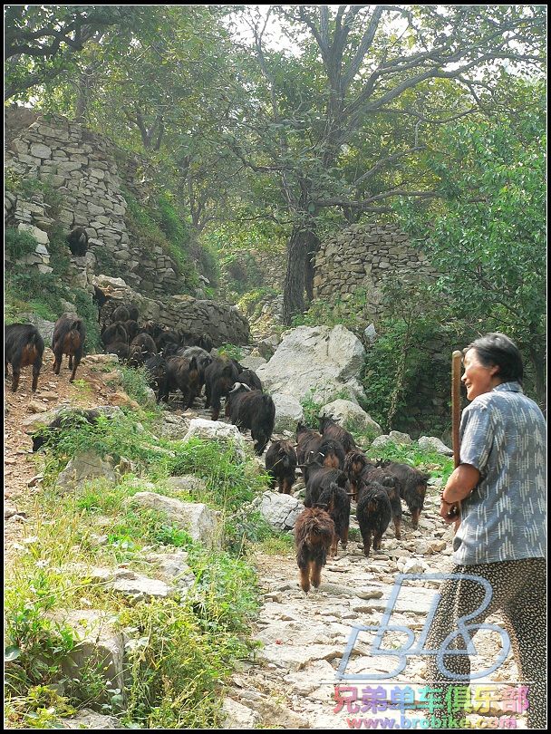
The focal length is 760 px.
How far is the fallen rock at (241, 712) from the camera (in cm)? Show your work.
Opposite edges: (221, 713), (257, 713)
Actual size ≈ 16.9 cm
Apparent size = 257 − 221 = 36 px
Depth = focal length × actual size / apparent size = 760 × 16.9 / 36 = 356.8 cm
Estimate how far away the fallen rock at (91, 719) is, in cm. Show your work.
Opposite edges: (60, 723), (121, 723)
Actual size ≈ 26.3 cm
Apparent size = 121 − 60 = 61 px
Depth = focal length × actual size / apparent size = 760 × 26.3 / 61 = 327.7 cm
